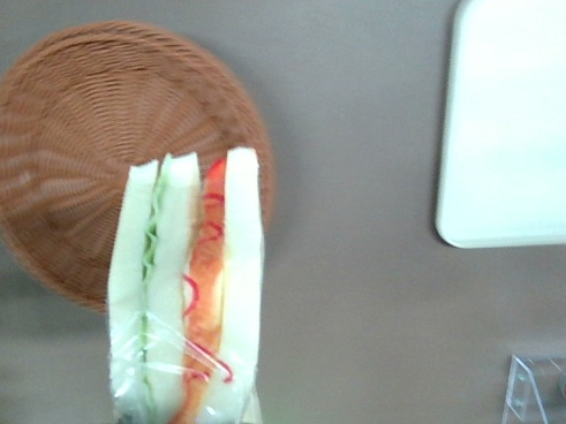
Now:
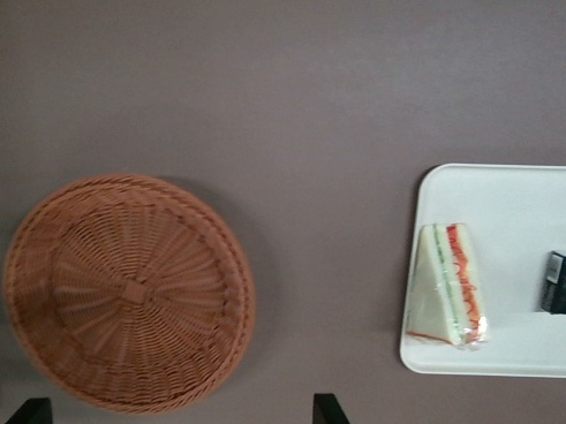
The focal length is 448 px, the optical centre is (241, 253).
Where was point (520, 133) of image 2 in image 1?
out of view
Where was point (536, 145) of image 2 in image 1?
out of view
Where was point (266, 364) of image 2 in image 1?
[288, 253]
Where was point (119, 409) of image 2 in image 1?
hidden
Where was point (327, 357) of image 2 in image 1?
[356, 239]
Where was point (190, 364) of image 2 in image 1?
hidden
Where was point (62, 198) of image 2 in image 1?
[34, 61]
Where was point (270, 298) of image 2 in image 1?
[287, 174]
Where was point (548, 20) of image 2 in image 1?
out of view
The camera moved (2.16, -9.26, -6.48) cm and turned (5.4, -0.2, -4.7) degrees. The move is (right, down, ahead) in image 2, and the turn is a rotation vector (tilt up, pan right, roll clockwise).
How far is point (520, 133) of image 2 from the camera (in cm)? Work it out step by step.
Match in image 1: out of view, so can't triangulate
Depth by eye ≈ 50.1 cm
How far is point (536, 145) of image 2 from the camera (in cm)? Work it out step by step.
Match in image 1: out of view, so can't triangulate
Depth by eye ≈ 50.4 cm
